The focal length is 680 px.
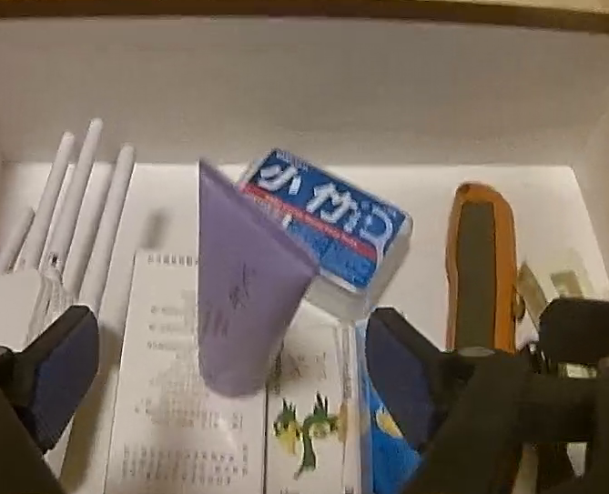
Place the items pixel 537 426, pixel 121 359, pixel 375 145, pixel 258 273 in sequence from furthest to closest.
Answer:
pixel 375 145 > pixel 121 359 > pixel 258 273 > pixel 537 426

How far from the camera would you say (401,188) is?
0.37 metres

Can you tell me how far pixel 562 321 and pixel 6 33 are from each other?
251mm

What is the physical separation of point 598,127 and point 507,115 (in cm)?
5.8

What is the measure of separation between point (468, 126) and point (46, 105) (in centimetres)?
21.7

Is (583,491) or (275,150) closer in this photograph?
(583,491)

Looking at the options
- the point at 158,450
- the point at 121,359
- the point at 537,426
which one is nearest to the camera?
the point at 537,426

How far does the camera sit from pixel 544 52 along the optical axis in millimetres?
305

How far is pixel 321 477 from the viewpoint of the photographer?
25.1 centimetres

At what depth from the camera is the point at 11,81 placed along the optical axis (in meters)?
0.30

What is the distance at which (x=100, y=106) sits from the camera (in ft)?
1.04

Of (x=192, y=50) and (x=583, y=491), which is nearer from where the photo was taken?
(x=583, y=491)

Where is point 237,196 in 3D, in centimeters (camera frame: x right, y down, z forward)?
(-1.8, -1.3, 17.9)

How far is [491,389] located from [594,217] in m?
0.31

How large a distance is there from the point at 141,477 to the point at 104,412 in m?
0.03

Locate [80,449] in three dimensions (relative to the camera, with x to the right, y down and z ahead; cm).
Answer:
(-8.7, 8.4, 25.5)

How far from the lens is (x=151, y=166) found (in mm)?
358

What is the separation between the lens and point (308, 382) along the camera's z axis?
27.2 cm

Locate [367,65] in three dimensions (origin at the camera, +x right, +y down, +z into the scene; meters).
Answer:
(0.030, -0.083, 0.306)

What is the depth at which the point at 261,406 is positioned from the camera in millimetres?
261

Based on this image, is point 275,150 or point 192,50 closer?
point 192,50

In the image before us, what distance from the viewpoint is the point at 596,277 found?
1.151 feet

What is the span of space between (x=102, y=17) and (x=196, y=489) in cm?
19.7
